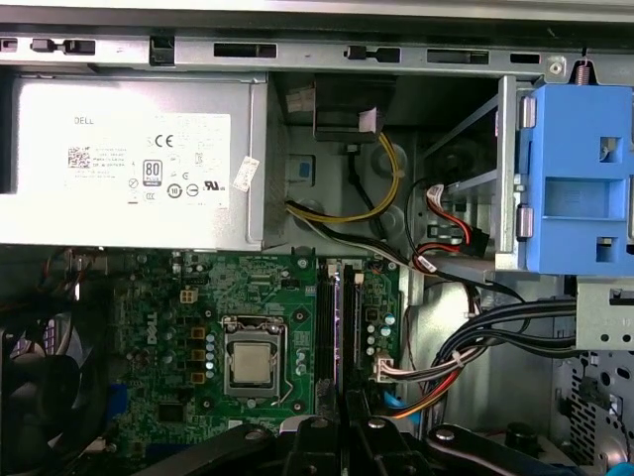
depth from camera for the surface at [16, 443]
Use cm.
19.6 centimeters
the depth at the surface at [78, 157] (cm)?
17.8 centimeters
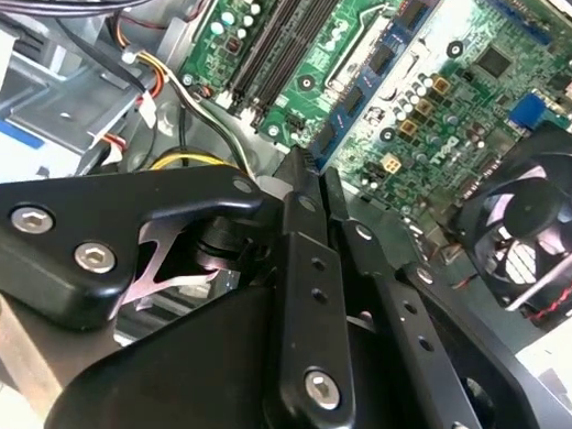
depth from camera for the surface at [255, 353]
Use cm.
7.6 centimeters
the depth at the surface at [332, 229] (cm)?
13.2 centimeters
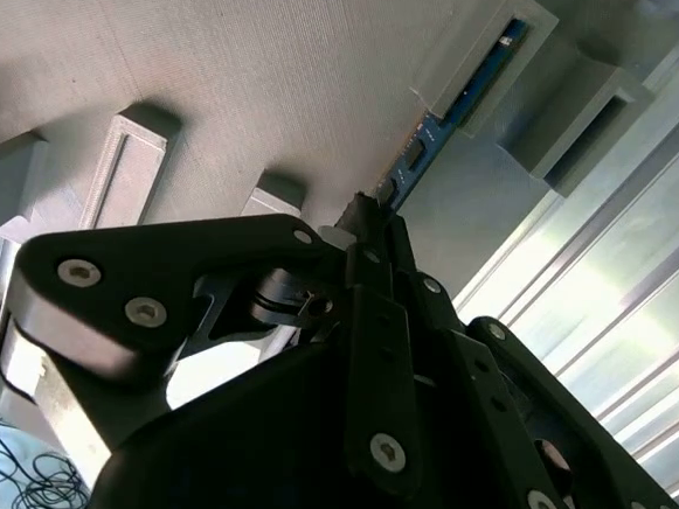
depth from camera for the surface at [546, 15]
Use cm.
11.3 centimeters
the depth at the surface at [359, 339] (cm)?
8.6 centimeters
